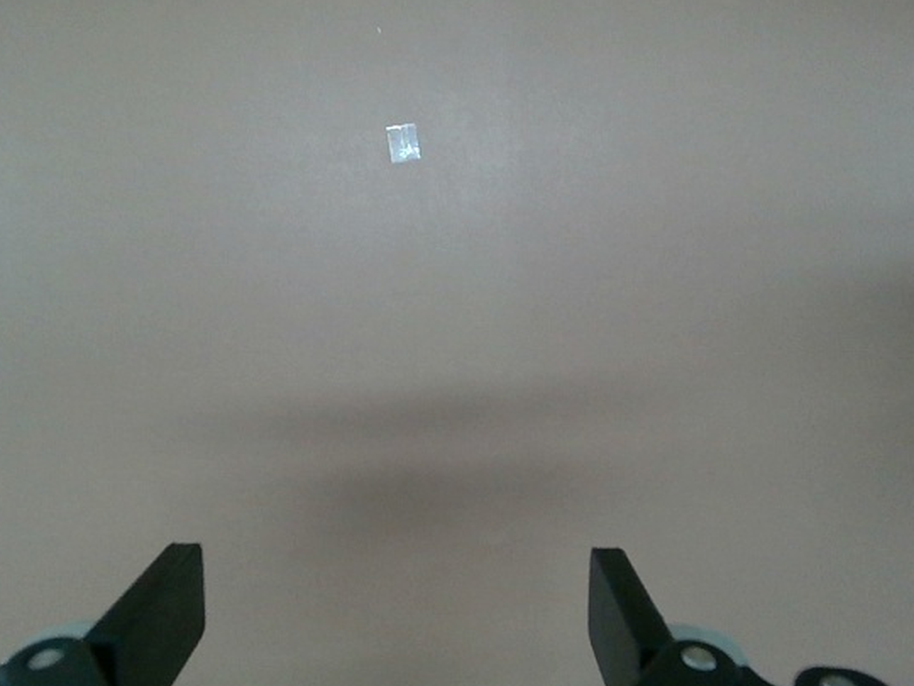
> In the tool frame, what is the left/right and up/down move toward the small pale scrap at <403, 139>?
2.1 cm to the left; 17.2 cm up.
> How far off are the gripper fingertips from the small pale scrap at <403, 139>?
43.6 cm.
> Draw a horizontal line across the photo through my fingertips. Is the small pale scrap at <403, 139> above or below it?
Above.
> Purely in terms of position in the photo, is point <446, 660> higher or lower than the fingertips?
Lower.
